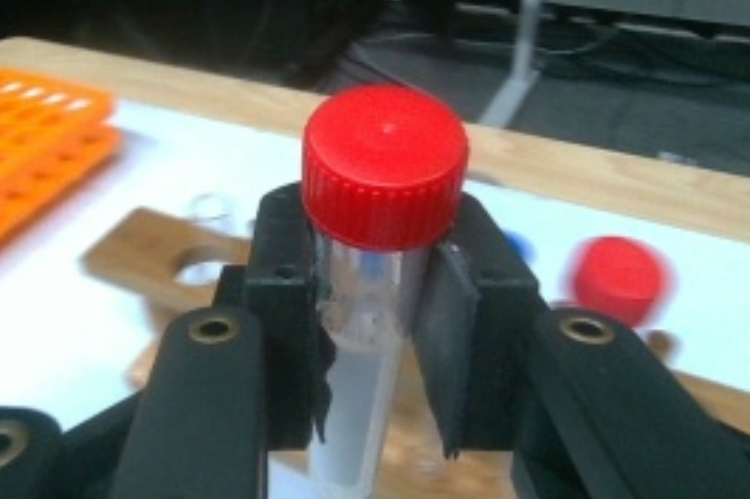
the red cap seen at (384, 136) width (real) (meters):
0.020
